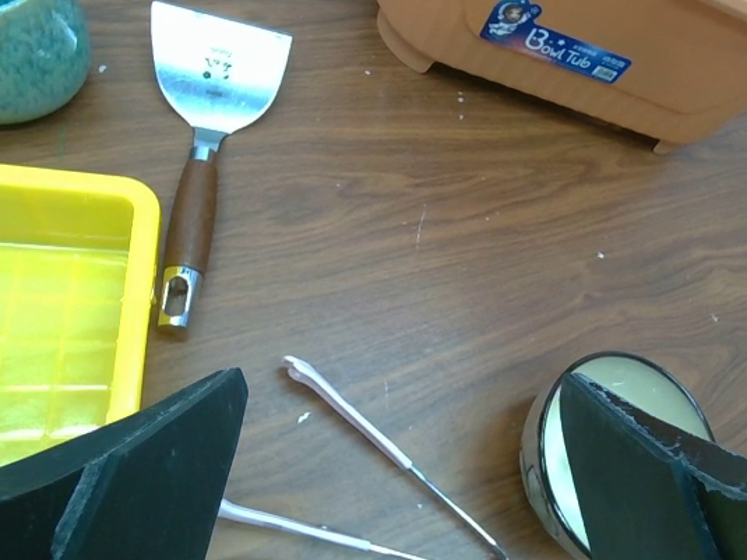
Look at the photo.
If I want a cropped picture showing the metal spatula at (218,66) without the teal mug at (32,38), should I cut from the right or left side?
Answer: left
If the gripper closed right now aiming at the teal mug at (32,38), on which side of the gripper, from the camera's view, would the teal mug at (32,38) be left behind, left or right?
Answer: left
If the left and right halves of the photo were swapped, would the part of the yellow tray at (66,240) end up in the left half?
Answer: no
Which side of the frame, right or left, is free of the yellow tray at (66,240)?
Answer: right
